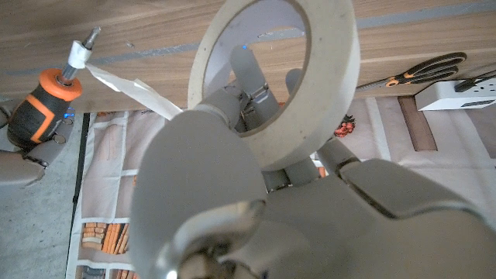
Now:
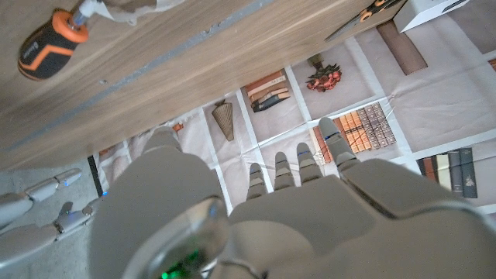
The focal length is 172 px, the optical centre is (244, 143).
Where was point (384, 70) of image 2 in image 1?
[396, 138]
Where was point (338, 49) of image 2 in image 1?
[357, 103]
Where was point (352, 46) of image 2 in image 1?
[371, 105]
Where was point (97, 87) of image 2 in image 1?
[123, 47]
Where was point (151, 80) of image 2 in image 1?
[176, 62]
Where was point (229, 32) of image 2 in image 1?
[265, 47]
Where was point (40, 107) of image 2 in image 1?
[60, 45]
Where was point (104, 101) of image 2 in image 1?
[123, 64]
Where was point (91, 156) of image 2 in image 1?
[88, 113]
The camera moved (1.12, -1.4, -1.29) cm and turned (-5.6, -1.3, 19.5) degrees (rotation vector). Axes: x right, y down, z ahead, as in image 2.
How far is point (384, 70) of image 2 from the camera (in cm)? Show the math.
Match in image 1: (396, 138)
Lens distortion: small, but non-square pixels can throw off triangulation
Depth ≈ 45.9 cm
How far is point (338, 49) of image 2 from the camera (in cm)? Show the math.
Match in image 1: (357, 103)
Lens distortion: small, but non-square pixels can throw off triangulation
Depth ≈ 50.2 cm
